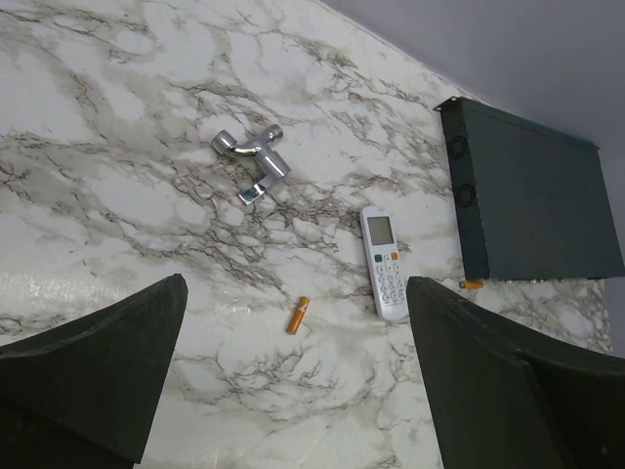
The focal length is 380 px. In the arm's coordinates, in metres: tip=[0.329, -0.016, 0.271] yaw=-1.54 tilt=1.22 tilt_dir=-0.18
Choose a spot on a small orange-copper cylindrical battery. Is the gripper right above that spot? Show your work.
Small orange-copper cylindrical battery: at (298, 315)
Where the gripper would land: (172, 326)
Gap right in the image ≈ 0.130 m
Gap up in the image ≈ 0.016 m
Image right, in the arm's axes = (cos(yaw), sin(yaw)) = (cos(-1.54), sin(-1.54)) = (0.031, -1.000)
Image up, in the arm's axes = (-sin(yaw), cos(yaw)) = (1.000, 0.031)
Move = gap right × image right + gap up × image up = 0.130 × (0.031, -1.000) + 0.016 × (1.000, 0.031) = (0.020, -0.130) m
New position = tip + move = (0.329, -0.016) + (0.020, -0.130) = (0.349, -0.146) m
Distance to move = √(0.020² + (-0.130)²) = 0.132 m
Lined up (within 0.02 m)? 0.132 ≥ 0.02, so no
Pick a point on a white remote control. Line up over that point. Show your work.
White remote control: at (381, 246)
Where the gripper would land: (172, 326)
Gap right in the image ≈ 0.237 m
Gap up in the image ≈ 0.105 m
Image right, in the arm's axes = (cos(yaw), sin(yaw)) = (cos(-1.54), sin(-1.54)) = (0.031, -1.000)
Image up, in the arm's axes = (-sin(yaw), cos(yaw)) = (1.000, 0.031)
Move = gap right × image right + gap up × image up = 0.237 × (0.031, -1.000) + 0.105 × (1.000, 0.031) = (0.112, -0.234) m
New position = tip + move = (0.329, -0.016) + (0.112, -0.234) = (0.441, -0.250) m
Distance to move = √(0.112² + (-0.234)²) = 0.259 m
Lined up before moving (within 0.02 m)? 0.259 ≥ 0.02, so no
